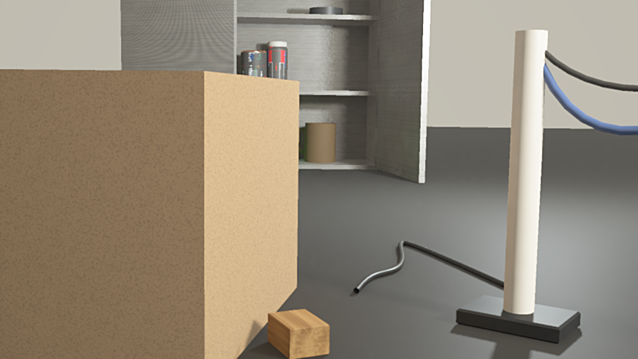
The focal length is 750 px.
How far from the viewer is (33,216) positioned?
519 millimetres

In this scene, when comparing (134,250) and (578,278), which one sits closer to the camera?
(134,250)

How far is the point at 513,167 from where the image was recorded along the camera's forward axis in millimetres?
656

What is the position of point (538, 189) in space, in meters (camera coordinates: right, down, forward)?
(0.193, 0.009, 0.656)

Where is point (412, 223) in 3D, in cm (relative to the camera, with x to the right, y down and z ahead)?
(15.3, 7.2, 122.3)

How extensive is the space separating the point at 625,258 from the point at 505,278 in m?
0.385

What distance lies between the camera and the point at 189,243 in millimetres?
500

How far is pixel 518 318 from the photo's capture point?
65.2 cm

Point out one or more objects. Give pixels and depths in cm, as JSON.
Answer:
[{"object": "block", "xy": [298, 333], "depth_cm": 58.3}]

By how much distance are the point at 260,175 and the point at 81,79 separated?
0.605 feet

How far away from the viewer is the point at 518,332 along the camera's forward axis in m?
0.647

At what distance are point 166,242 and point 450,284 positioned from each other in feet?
1.356

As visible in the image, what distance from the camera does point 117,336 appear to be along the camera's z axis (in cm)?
51.7

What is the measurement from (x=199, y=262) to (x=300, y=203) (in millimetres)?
930

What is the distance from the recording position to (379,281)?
0.836 metres

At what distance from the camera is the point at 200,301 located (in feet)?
1.651

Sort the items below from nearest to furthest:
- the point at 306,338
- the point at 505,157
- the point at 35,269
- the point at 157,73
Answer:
the point at 157,73
the point at 35,269
the point at 306,338
the point at 505,157

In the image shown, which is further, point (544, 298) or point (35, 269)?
point (544, 298)
